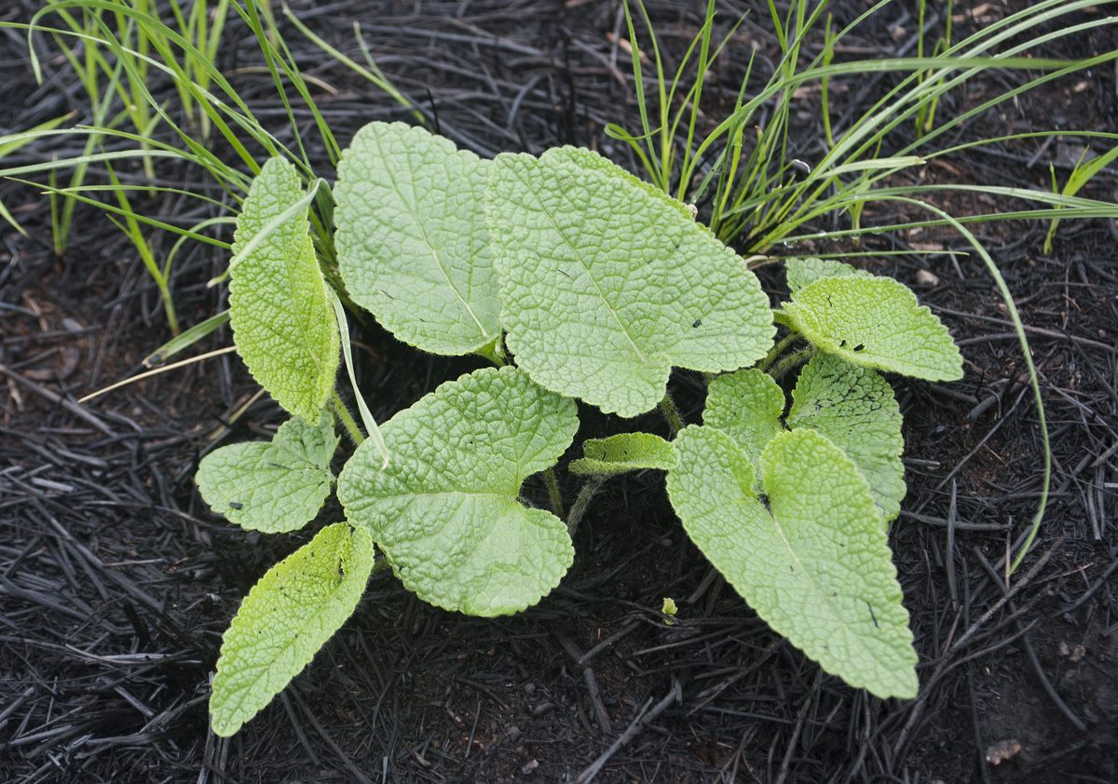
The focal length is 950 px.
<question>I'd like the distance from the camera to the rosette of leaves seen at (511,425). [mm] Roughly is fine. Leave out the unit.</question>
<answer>341</answer>
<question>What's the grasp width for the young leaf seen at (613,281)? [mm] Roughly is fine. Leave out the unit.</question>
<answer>82</answer>
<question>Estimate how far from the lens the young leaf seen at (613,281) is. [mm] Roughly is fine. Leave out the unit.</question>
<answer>349</answer>
